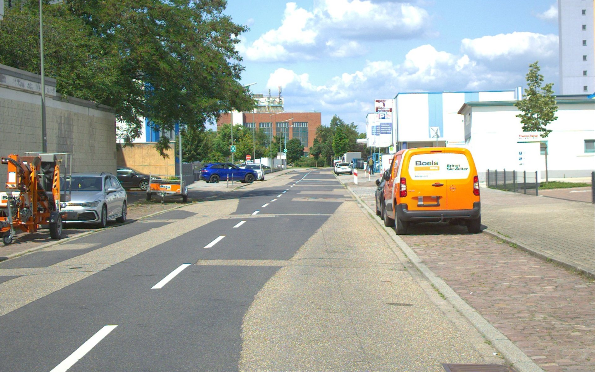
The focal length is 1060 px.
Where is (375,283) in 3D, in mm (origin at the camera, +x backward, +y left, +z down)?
(-14145, -1065, 1344)

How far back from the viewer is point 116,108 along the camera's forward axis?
149 feet

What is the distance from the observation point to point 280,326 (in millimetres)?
10456

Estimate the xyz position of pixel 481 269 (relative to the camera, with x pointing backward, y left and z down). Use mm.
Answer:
(-15855, -2780, 1290)

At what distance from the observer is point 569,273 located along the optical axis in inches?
577

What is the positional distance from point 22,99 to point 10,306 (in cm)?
2137

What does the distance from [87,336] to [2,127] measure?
21.2m

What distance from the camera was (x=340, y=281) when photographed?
47.0ft

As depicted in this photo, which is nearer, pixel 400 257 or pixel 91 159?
pixel 400 257

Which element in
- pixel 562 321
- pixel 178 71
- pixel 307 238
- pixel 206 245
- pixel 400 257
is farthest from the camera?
pixel 178 71

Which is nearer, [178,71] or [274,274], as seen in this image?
[274,274]

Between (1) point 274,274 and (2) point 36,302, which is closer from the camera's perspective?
(2) point 36,302

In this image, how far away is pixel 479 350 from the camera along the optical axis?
954cm

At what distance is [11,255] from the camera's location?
802 inches

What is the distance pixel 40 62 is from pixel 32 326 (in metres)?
29.9

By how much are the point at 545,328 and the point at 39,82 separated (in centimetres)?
2651

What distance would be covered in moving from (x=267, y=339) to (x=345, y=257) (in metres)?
8.19

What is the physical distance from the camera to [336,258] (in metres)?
17.5

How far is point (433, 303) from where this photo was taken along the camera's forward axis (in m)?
12.4

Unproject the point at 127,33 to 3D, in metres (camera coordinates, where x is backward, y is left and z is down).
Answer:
(-43.98, 6.94, -6.14)

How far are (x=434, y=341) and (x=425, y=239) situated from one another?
1146 cm

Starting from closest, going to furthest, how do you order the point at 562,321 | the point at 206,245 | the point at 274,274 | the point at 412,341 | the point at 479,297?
the point at 412,341
the point at 562,321
the point at 479,297
the point at 274,274
the point at 206,245

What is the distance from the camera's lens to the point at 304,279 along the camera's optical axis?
1443 cm
